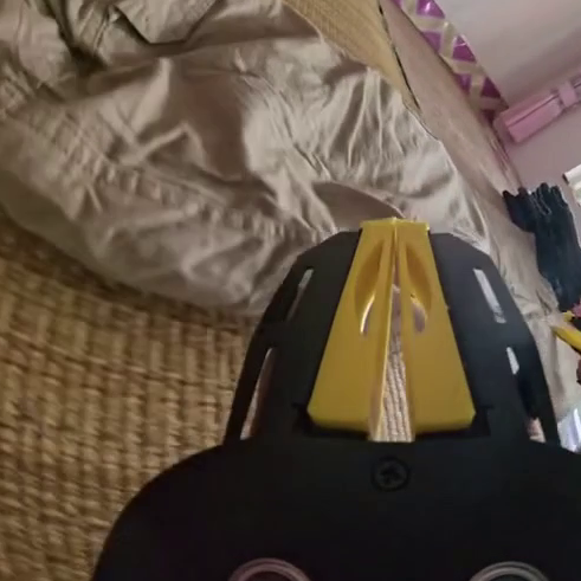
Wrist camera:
distance camera pixel (172, 39)
A) 0.78 metres B) 0.20 metres C) 0.31 metres D) 0.49 metres
-> C
distance camera pixel (567, 286)
A) 1.59 metres B) 1.08 metres
-> B
distance camera pixel (517, 213)
A) 2.52 metres B) 1.15 metres
-> B
distance camera pixel (469, 79)
A) 2.30 metres B) 0.28 metres C) 0.56 metres D) 1.13 metres
-> A
distance camera pixel (497, 7)
A) 1.62 metres B) 2.41 metres
-> A
distance camera pixel (459, 27)
A) 1.88 metres B) 4.05 metres
-> A
How far is pixel (529, 116) from me, looking through this camera?
A) 6.76 metres B) 2.13 metres C) 3.80 metres
-> B
Compute the norm of the vector from pixel (172, 39) to pixel (469, 79).
A) 4.73 metres B) 3.07 metres C) 1.99 metres
-> B
